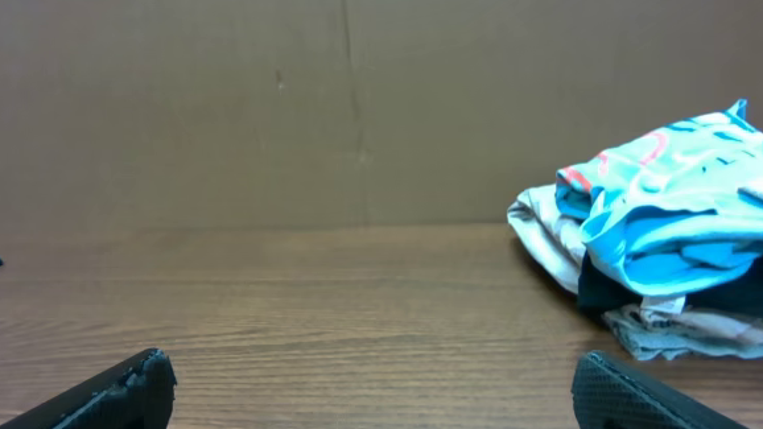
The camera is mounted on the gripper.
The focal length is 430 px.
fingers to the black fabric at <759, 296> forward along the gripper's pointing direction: 17.2 centimetres
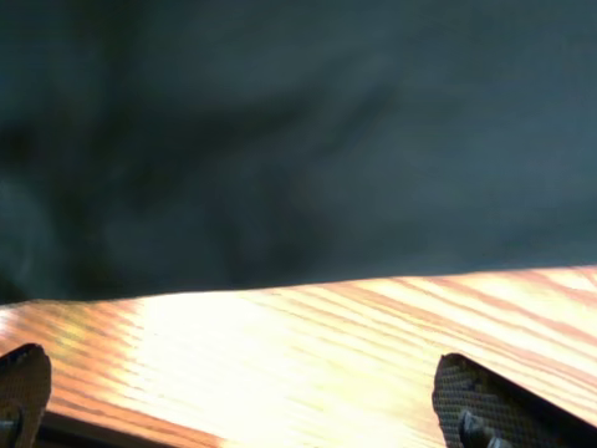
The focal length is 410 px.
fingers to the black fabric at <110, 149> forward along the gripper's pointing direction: 4.2 centimetres
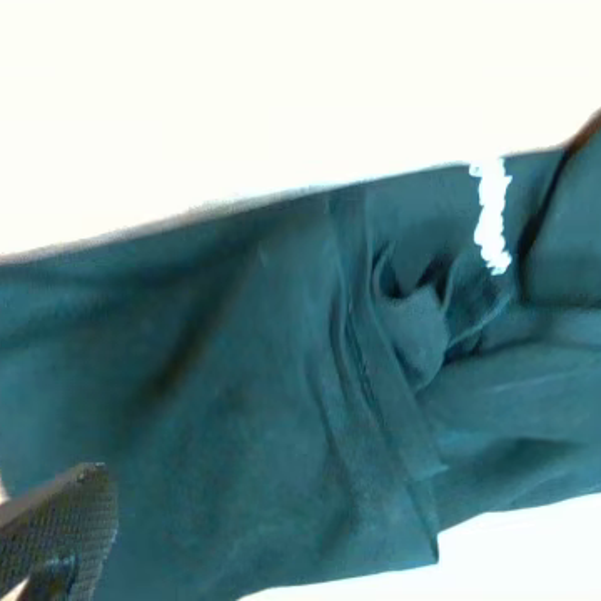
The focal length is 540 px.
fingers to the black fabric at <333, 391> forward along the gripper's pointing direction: 12.3 centimetres
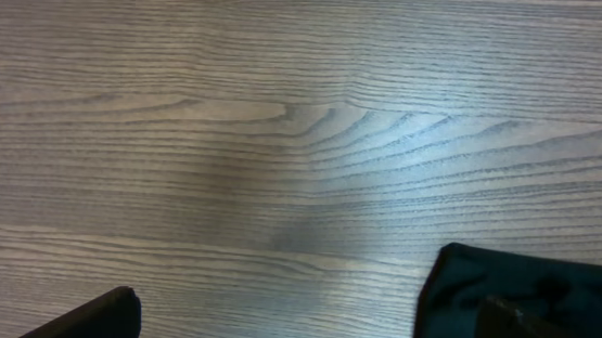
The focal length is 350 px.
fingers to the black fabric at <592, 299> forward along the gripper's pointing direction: 14.2 centimetres
